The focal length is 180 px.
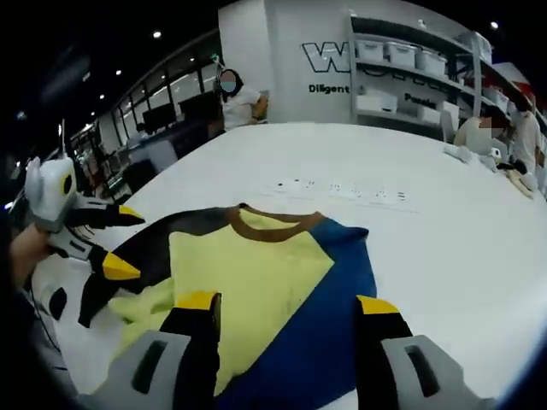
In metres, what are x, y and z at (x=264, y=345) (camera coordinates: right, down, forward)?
(-0.016, 0.113, 0.125)

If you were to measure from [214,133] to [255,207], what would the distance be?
7.123 feet

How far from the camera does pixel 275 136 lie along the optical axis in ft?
2.101

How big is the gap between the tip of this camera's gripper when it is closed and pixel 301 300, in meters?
0.040

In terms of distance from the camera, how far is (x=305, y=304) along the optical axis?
5.99 inches

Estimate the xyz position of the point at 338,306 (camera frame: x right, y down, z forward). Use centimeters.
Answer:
(4.9, 8.4, 14.3)

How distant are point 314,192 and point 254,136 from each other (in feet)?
1.633

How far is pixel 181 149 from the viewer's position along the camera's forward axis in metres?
1.711

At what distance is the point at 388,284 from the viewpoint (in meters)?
0.163

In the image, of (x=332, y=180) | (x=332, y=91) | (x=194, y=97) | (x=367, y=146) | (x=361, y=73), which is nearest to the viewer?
(x=332, y=180)

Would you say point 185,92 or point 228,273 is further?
point 185,92

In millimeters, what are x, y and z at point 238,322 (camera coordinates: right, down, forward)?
(-43, 104, 146)

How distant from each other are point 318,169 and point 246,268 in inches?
10.55

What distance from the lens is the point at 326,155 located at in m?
0.443

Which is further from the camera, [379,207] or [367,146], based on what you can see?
[367,146]

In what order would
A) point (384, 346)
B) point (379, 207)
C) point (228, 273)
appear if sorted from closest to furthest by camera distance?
point (384, 346) → point (228, 273) → point (379, 207)

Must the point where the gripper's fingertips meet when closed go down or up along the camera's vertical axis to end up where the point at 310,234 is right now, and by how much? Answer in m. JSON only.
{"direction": "up", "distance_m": 0.030}

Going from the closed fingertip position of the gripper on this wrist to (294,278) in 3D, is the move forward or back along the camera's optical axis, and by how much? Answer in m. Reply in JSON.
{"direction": "forward", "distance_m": 0.052}

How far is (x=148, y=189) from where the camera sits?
44.0cm

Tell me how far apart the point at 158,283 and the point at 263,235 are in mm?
158

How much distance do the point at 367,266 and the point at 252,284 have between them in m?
0.125

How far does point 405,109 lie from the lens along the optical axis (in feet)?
5.426

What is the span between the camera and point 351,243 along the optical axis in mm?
197

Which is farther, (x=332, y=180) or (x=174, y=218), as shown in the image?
(x=332, y=180)

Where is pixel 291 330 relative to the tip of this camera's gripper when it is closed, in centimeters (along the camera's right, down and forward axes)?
(-0.4, 4.6, 0.5)

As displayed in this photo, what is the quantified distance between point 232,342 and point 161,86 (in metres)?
4.796

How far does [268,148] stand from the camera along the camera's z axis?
52.7cm
